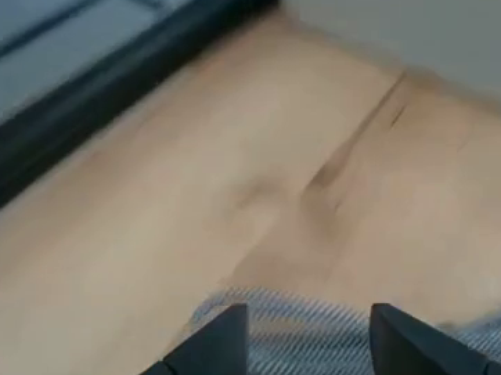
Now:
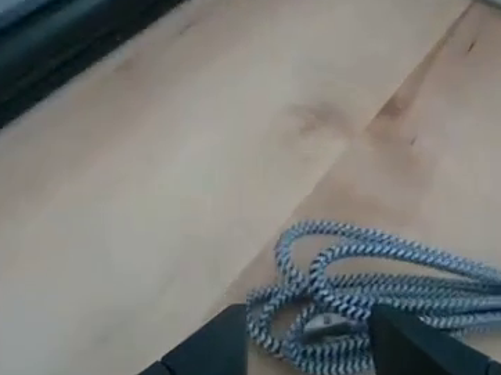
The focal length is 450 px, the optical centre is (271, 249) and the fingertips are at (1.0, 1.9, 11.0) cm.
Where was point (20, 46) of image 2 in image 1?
[9, 146]
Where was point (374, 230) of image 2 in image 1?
[290, 293]
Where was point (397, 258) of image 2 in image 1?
[309, 317]
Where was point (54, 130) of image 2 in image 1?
[35, 214]
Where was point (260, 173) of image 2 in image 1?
[202, 243]
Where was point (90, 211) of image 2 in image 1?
[61, 280]
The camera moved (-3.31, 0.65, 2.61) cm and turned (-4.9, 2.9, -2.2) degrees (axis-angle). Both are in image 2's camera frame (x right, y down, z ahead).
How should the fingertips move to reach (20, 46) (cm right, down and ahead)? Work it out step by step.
Same point in image 1: (9, 146)
Lens distortion: small
Without the rotation = (9, 146) rotated by (4.9, -2.9, 2.2) degrees = (-24, 89)
Disparity in x = -24 − 20 = -44 px
Pixels from centre = -24 − 271 = -295 px
Depth = (focal length × move right − pixels from centre × move ahead) / disparity = (450 × (-3.31) − (-295) × 2.61) / (-44) = (-1489.5 − (-769.95)) / (-44) = -719.55 / (-44) = 16.4 cm
Right of the camera ≈ -9.3 cm
Down from the camera ≈ -7.5 cm
Offset = (right, down, depth) − fingertips = (-9.3, -7.5, 16.4) − (1.0, 1.9, 11.0) = (-10.3, -9.4, 5.4) cm
Would closing now pinch that exact spot? no
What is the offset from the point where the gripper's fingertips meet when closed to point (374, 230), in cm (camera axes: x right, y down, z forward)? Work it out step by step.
Same point in image 1: (290, 293)
Lens distortion: small
Without the rotation = (290, 293) rotated by (4.9, -2.9, 2.2) degrees = (266, 255)
Disparity in x = 266 − 374 = -108 px
Pixels from centre = 266 − 271 = -5 px
Depth = (focal length × move right − pixels from centre × move ahead) / disparity = (450 × (-3.31) − (-5) × 2.61) / (-108) = (-1489.5 − (-13.05)) / (-108) = -1476.45 / (-108) = 13.7 cm
Right of the camera = (x − centre x) × depth / focal length = (374 − 271) × 13.7 / 450 = 3.1 cm
Down from the camera = (y − centre y) × depth / focal length = (230 − 249) × 13.7 / 450 = -0.6 cm
Offset = (right, down, depth) − fingertips = (3.1, -0.6, 13.7) − (1.0, 1.9, 11.0) = (2.1, -2.5, 2.7) cm
Would closing now pinch that exact spot? no
